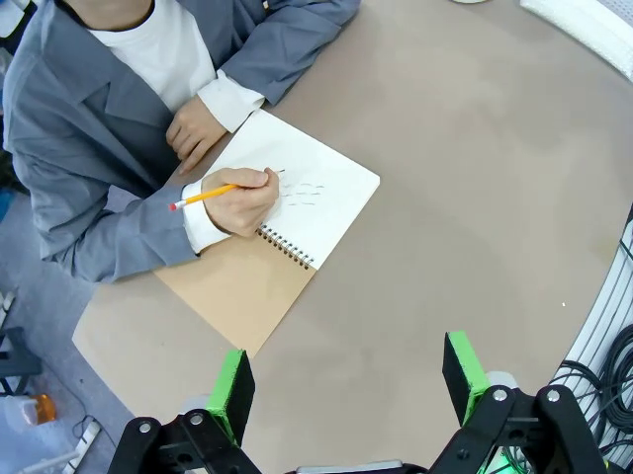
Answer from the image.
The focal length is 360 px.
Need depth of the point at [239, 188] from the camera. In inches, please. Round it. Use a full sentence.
Relative to the camera, the point at [239, 188] sits at a depth of 15 inches.
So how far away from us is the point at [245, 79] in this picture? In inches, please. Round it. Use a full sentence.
The z-distance from the camera to the point at [245, 79] is 18 inches.
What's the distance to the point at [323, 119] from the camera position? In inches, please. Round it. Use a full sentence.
From where the picture was taken, the point at [323, 119] is about 19 inches away.
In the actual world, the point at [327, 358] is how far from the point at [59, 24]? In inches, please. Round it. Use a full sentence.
The vector from the point at [327, 358] to the point at [59, 24] has a length of 20 inches.
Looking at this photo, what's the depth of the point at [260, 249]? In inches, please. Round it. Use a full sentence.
The point at [260, 249] appears at a camera distance of 18 inches.
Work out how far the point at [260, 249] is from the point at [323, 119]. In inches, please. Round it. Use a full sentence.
The segment joining the point at [260, 249] and the point at [323, 119] has a length of 8 inches.
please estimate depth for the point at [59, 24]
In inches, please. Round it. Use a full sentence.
The point at [59, 24] lies at roughly 11 inches from the camera.
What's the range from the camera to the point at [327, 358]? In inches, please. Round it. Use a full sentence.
The distance from the camera to the point at [327, 358] is 17 inches.
